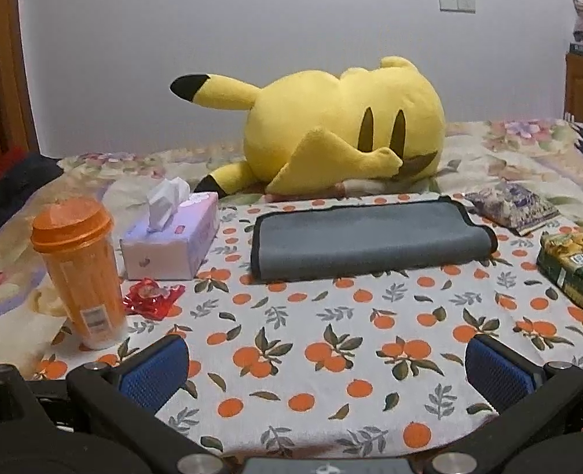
Q: Is the gap between the camera and point (160, 216) smaller than 85 cm?
A: yes
Q: Is the gap between the camera and point (548, 175) smaller than 50 cm?
A: no
Q: Is the gap between the camera and point (198, 385) smaller than 20 cm?
A: no
Q: Is the gap between the camera and point (457, 8) smaller than 290 cm?
A: yes
Q: Is the gap between the camera and point (443, 327) smaller than 19 cm?
A: no
